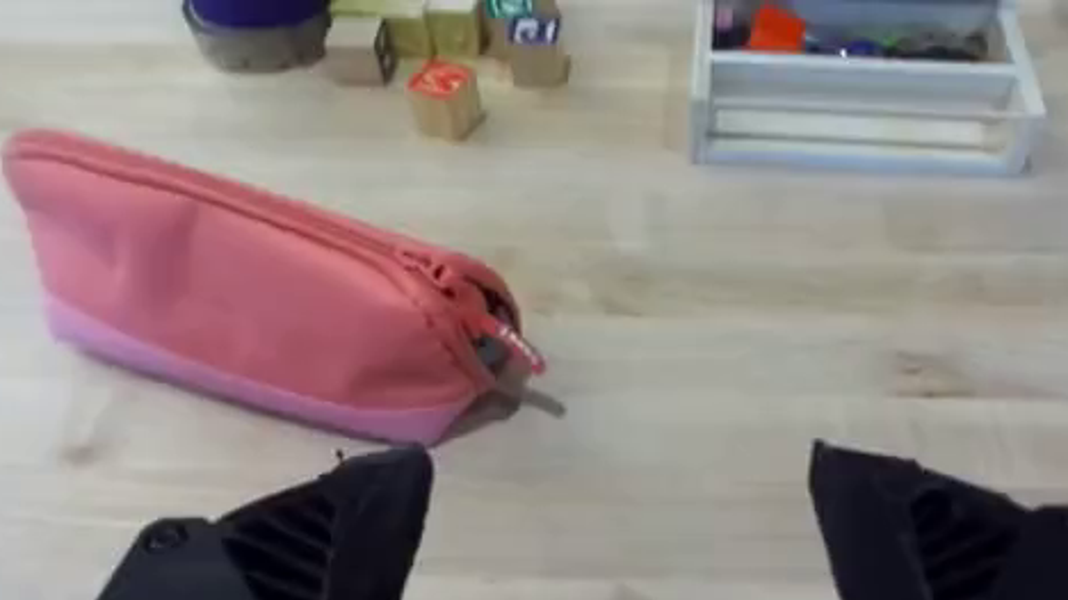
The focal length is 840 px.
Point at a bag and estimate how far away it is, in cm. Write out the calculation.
Pixel: (252, 284)
Edge pixels: (28, 227), (522, 383)
Size in pixels = √((522 - 28)² + (383 - 227)²) = 518 px
Physical size ≈ 22.1 cm
Depth = focal length · physical size / size in pixels = 840 · 22.1 / 518 = 35.8 cm
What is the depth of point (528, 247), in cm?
43.5
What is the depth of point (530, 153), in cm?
47.7
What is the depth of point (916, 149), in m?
0.46
